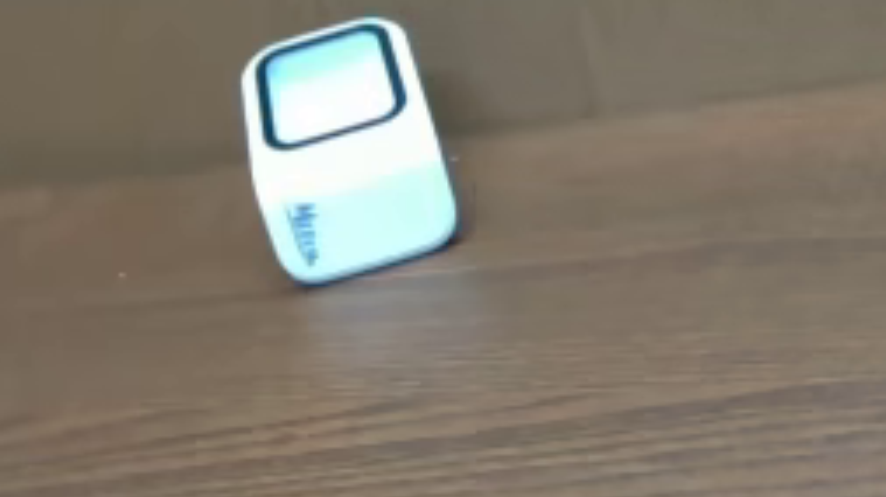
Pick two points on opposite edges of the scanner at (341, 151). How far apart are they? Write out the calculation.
Real span: about 9.1 cm
Opposite edges: (253, 179), (437, 122)
Apparent span = sqrt((437 - 253)^2 + (179 - 122)^2) = 193 px
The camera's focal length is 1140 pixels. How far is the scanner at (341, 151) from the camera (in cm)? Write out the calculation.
Depth = focal length * real span / apparent span = 1140 * 9.1 / 193 = 53.8 cm
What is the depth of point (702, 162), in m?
0.570
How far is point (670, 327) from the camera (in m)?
0.447
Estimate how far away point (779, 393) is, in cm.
39.6
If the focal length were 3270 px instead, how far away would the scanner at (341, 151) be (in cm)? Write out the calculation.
Depth = focal length * real span / apparent span = 3270 * 9.1 / 193 = 154.2 cm
